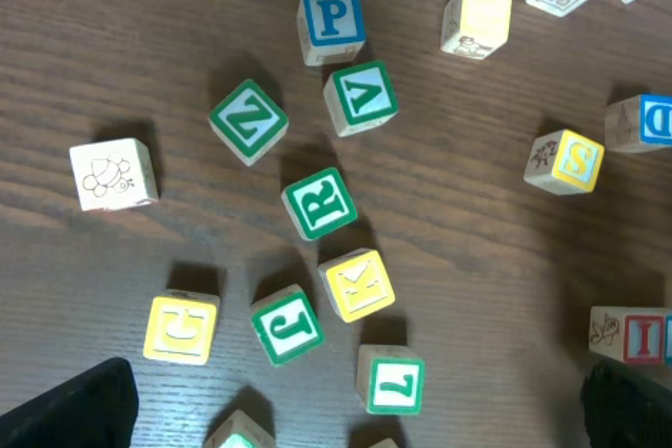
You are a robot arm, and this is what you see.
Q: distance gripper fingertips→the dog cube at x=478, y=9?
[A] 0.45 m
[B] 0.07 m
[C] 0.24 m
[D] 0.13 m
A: C
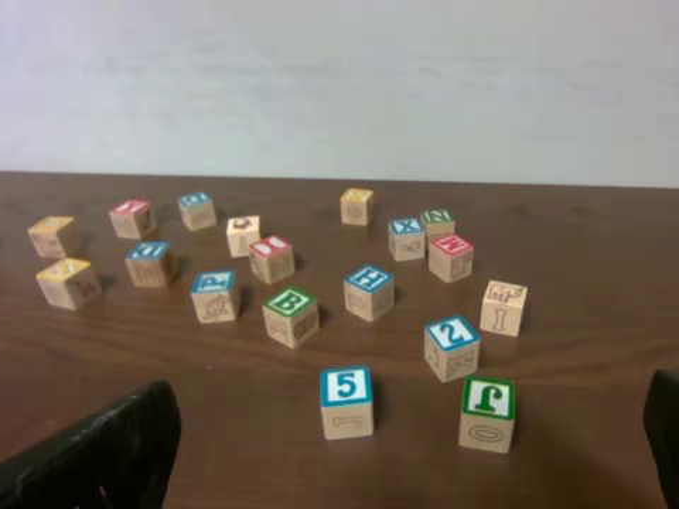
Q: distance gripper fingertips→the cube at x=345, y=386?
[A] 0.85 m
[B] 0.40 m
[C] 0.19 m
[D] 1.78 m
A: C
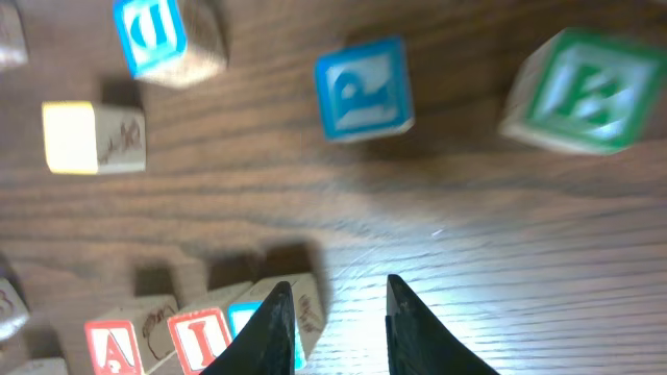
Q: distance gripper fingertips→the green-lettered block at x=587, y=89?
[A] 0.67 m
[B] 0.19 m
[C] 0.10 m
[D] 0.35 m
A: C
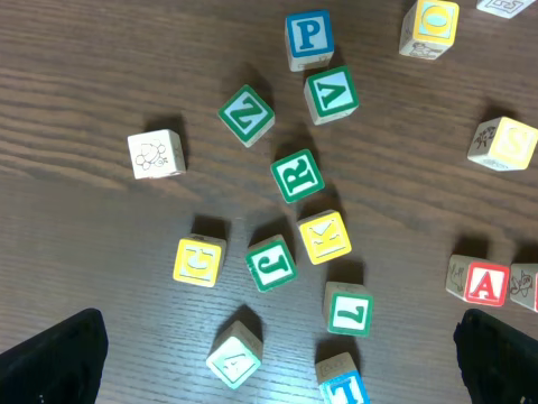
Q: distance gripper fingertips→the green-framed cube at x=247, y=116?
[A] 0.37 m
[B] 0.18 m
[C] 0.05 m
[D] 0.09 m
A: B
